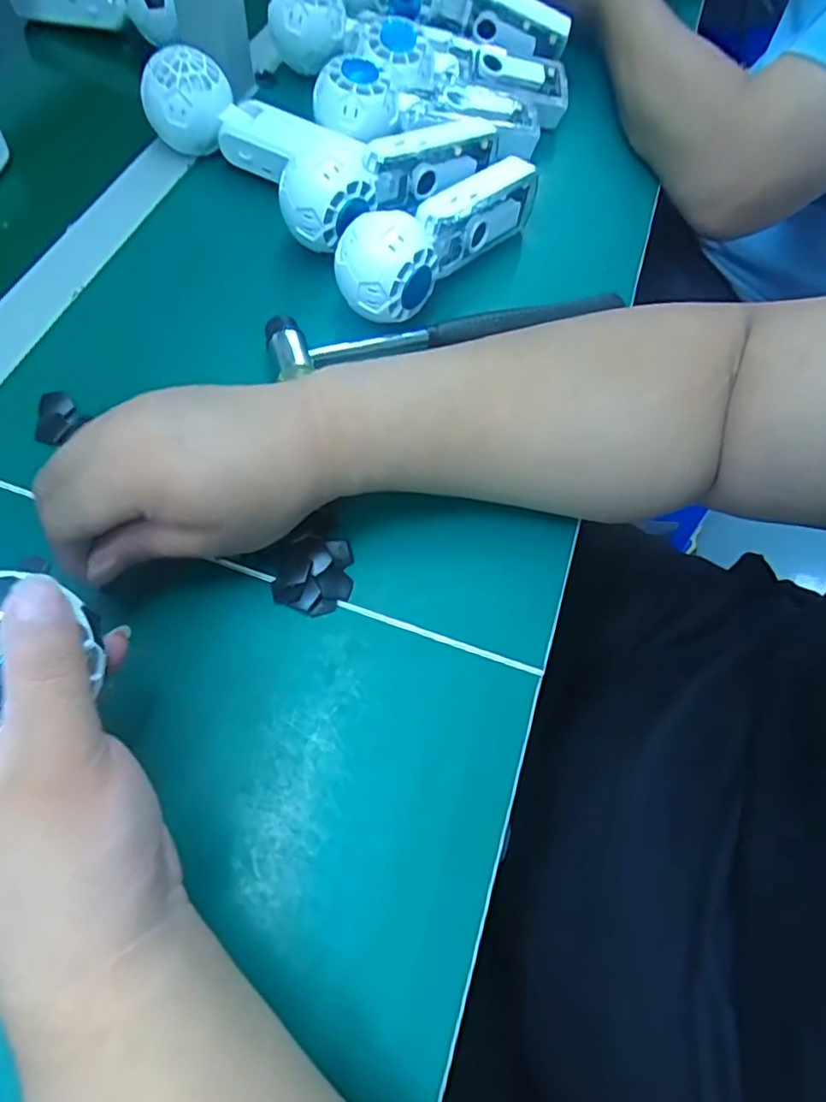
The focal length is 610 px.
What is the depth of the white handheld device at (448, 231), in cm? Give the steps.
Endpoints: (345, 301), (523, 159)
Physical span ≈ 15.3 cm
Apparent span = √((523 − 345)² + (301 − 159)²) = 228 px
Distance = focal length × physical span ÷ apparent span = 610 × 15.3 ÷ 228 = 40.9 cm
